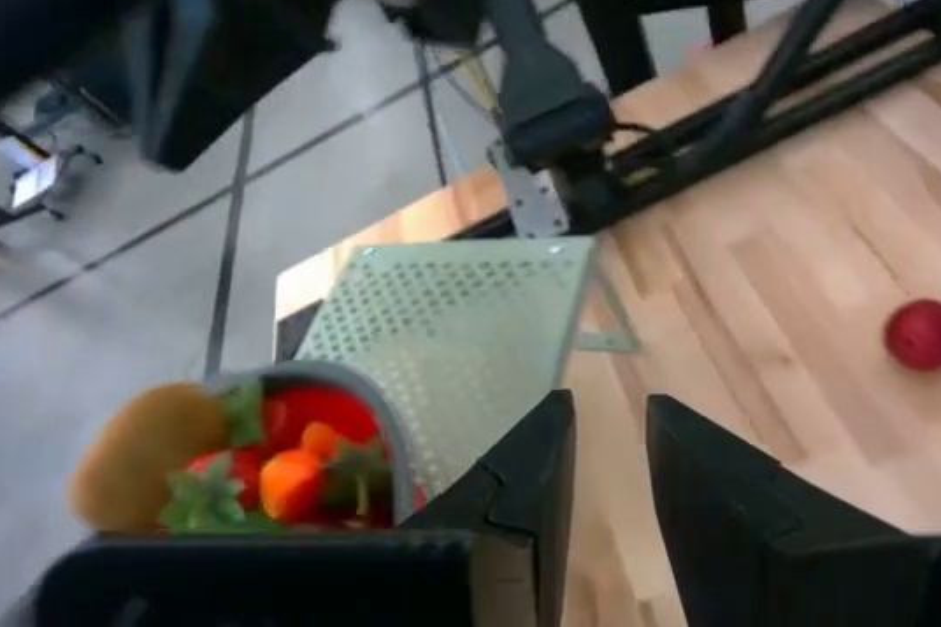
Query: In the photo, does the kiwi appear to the left of the hand?
(A) No
(B) Yes
Result: (B) Yes
Query: Compute the up-down displacement of the kiwi from the gripper's pointing axis in the gripper frame.
(A) 8 cm up
(B) 8 cm down
Result: (B) 8 cm down
Query: I need to know whether the red berry at (926, 336) is less than 23 cm from the hand's fingertips.
(A) No
(B) Yes
Result: (A) No
Query: fingertips to the kiwi, forward component along the approach axis only?
(A) 13 cm
(B) 2 cm
(C) 7 cm
(D) 4 cm
Result: (A) 13 cm
